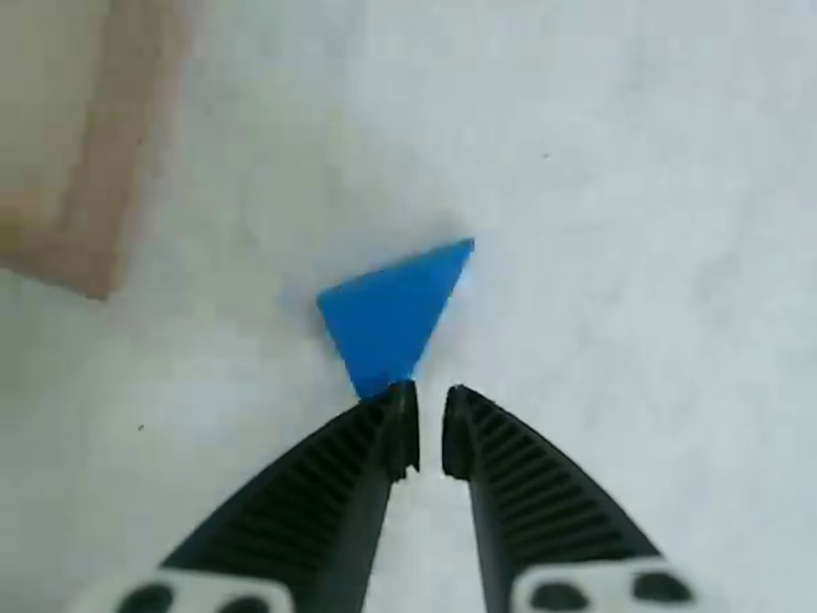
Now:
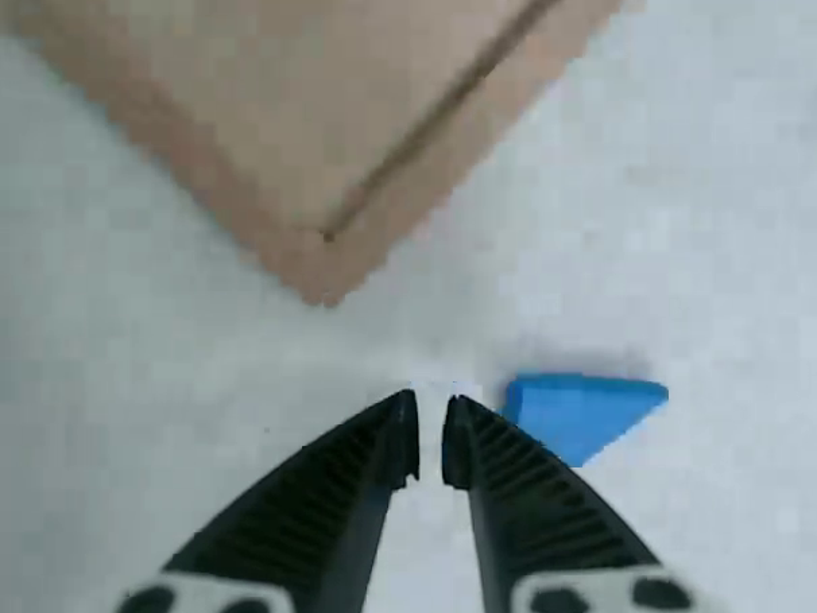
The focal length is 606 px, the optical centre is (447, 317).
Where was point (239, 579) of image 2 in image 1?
on the gripper
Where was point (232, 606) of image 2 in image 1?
on the gripper
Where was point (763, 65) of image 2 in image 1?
out of view
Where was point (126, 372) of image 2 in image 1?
[22, 427]
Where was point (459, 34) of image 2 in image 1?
out of view
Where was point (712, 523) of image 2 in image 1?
[633, 374]
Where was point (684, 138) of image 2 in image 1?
out of view
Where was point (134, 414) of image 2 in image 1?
[47, 461]
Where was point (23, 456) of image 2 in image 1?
out of view
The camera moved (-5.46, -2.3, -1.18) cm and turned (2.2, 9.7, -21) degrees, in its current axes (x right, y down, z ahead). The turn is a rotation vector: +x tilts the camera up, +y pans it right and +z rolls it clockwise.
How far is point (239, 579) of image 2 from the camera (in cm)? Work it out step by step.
Same point in image 1: it moves with the camera, so can't triangulate
Depth ~ 7.8 cm
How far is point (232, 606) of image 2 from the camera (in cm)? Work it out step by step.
Same point in image 1: it moves with the camera, so can't triangulate
Depth ~ 7.2 cm
